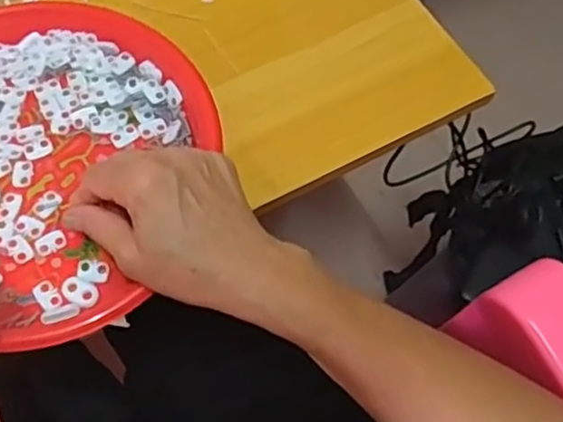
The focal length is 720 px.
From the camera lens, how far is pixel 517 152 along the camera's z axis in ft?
2.131

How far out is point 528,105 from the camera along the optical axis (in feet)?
4.009

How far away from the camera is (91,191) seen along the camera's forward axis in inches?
15.69

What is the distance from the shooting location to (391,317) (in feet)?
1.277

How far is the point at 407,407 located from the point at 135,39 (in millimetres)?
293

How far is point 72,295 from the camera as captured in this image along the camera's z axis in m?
0.413

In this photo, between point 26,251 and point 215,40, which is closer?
point 26,251

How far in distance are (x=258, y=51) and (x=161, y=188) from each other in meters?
0.165

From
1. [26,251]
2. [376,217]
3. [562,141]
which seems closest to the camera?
[26,251]

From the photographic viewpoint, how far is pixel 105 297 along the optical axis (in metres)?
0.414

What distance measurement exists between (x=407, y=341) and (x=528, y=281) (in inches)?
4.32

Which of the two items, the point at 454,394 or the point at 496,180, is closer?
the point at 454,394

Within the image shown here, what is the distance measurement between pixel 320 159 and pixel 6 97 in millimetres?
214

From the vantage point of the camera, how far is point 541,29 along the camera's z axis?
1184 mm

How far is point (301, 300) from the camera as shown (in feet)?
1.216

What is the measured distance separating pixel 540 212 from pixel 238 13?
0.322m

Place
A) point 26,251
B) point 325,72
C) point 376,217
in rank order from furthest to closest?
1. point 376,217
2. point 325,72
3. point 26,251

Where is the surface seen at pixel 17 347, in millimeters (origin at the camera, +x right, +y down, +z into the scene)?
(-144, 75, 381)

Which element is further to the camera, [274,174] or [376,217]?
[376,217]

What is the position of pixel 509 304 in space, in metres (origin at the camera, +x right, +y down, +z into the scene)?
(0.133, 0.054, 0.437)

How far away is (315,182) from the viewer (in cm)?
46.3

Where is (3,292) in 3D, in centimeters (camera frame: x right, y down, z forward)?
(-16.5, 4.9, 41.3)

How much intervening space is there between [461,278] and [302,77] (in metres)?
0.265
